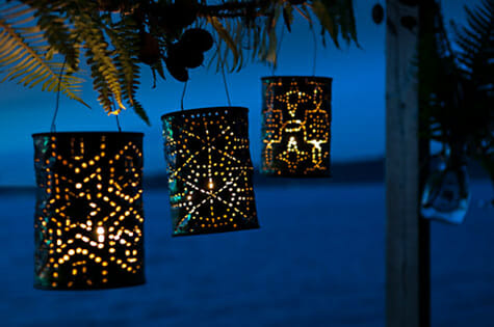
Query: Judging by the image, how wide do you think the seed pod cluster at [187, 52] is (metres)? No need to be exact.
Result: My estimate is 0.03 metres.
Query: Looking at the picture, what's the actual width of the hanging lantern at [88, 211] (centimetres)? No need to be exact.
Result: That'd be about 8 centimetres.
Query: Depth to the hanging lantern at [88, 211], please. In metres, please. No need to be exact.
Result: I'd say 0.62 metres.
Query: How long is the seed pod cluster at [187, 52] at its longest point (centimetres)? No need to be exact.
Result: 5 centimetres end to end.
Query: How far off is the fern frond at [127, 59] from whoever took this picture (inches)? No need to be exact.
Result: It's about 25 inches away.
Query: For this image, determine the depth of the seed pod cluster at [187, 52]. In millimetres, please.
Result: Roughly 722 millimetres.
